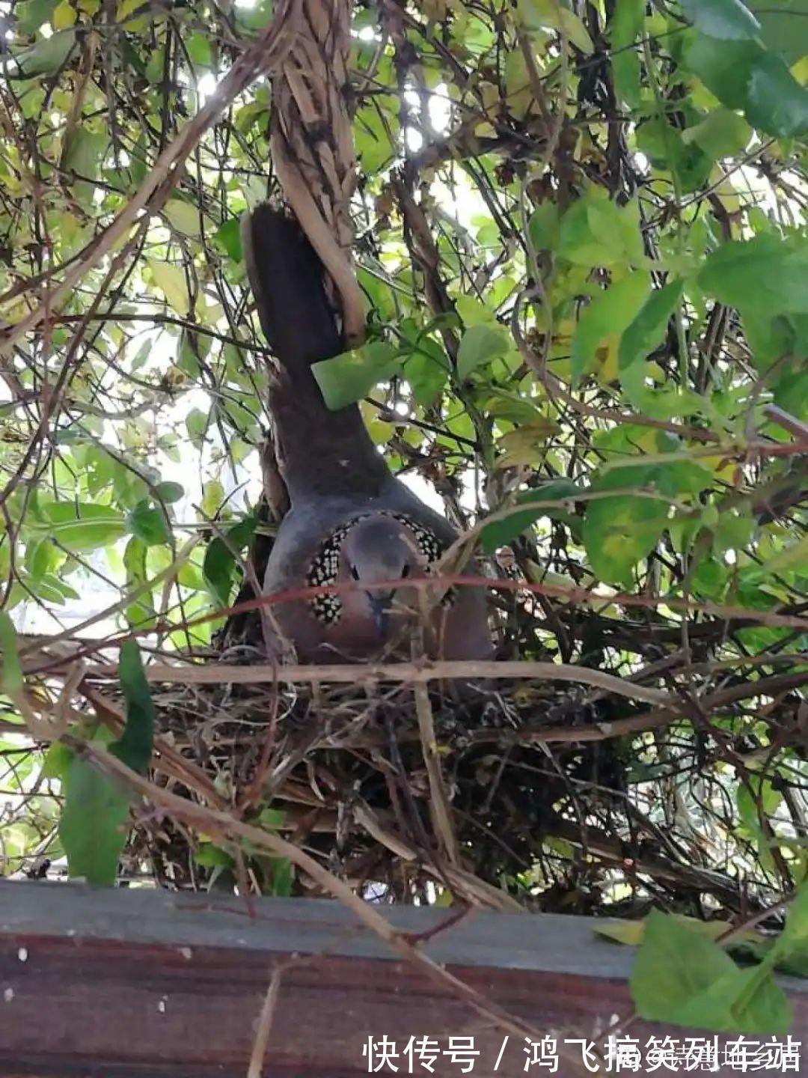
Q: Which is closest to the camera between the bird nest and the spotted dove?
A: the bird nest
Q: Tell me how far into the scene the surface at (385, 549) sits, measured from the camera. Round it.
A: approx. 79 centimetres
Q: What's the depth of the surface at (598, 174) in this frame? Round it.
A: approx. 75 centimetres
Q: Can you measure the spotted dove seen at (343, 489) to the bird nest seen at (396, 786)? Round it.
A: approx. 19 centimetres
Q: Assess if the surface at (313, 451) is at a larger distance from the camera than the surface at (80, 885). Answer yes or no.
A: yes
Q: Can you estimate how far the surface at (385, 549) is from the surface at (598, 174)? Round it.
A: approx. 21 centimetres
